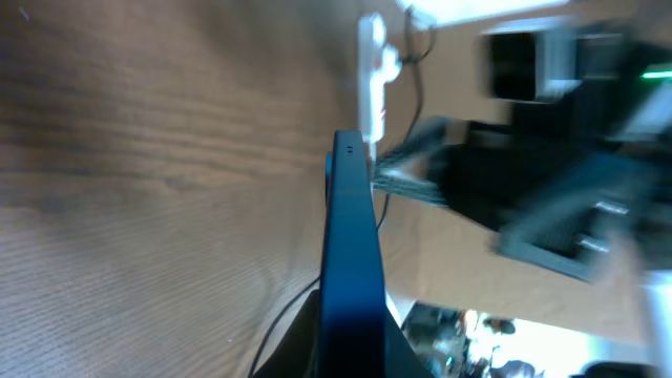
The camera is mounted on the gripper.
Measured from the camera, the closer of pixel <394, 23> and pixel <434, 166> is pixel <434, 166>.
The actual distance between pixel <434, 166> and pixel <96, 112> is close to 0.226 m.
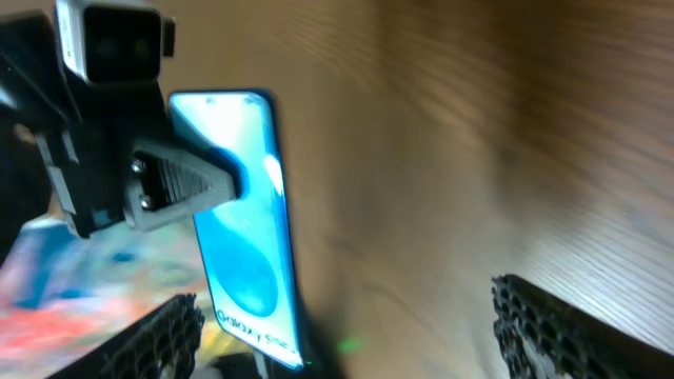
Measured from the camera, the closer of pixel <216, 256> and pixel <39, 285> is pixel <216, 256>.
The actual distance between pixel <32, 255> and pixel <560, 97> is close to 1.058 m.
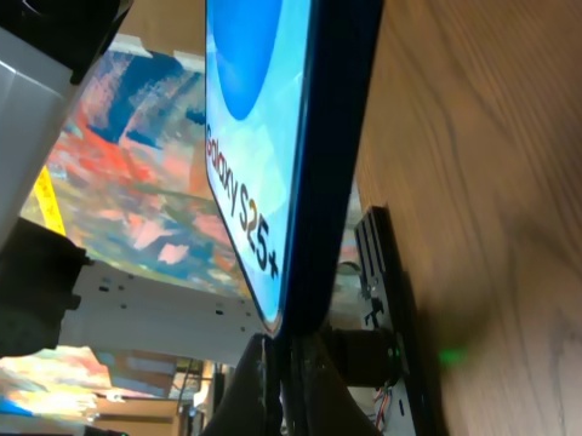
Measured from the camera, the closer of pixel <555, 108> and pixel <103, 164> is pixel <555, 108>.
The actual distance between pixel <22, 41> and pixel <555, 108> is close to 0.374 m.
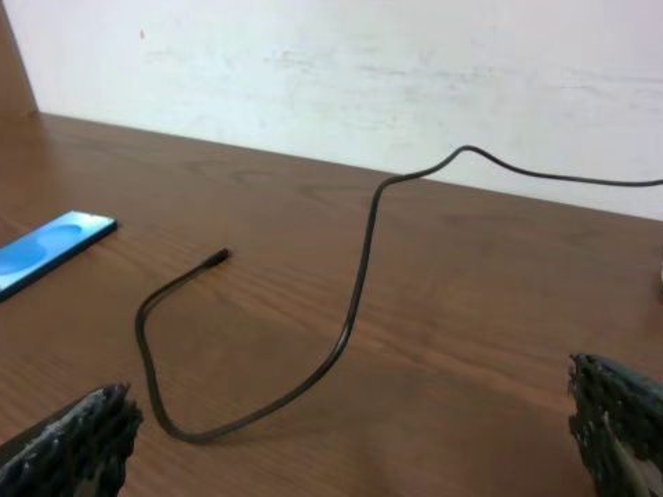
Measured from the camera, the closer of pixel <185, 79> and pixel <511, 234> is pixel <511, 234>.
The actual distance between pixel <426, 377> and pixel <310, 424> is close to 0.092 m.
